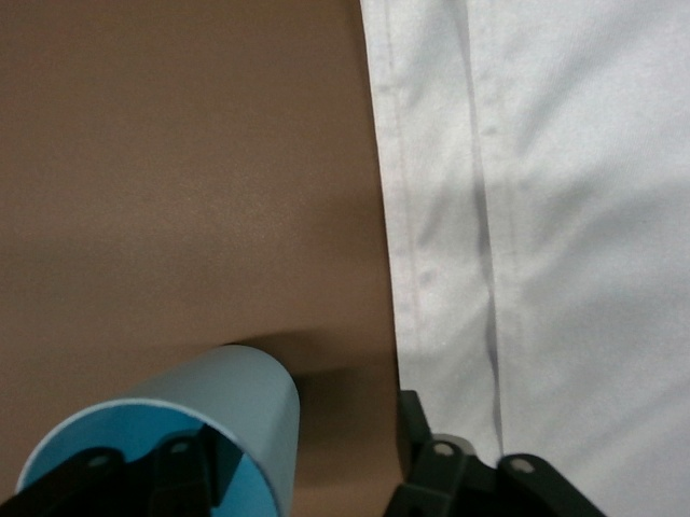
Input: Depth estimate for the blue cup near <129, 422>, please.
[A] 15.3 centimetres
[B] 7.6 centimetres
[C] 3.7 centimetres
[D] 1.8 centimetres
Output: [A] 15.3 centimetres
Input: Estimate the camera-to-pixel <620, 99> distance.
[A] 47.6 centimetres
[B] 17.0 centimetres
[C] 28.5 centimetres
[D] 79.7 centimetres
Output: [B] 17.0 centimetres
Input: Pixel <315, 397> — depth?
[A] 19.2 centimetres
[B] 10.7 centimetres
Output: [A] 19.2 centimetres
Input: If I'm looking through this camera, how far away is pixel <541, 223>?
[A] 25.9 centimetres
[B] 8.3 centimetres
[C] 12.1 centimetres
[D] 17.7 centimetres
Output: [D] 17.7 centimetres
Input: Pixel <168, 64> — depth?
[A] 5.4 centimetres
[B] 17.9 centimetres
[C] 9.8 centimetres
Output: [B] 17.9 centimetres
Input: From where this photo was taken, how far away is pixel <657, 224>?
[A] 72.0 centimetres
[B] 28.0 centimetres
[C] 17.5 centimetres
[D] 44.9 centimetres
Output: [C] 17.5 centimetres
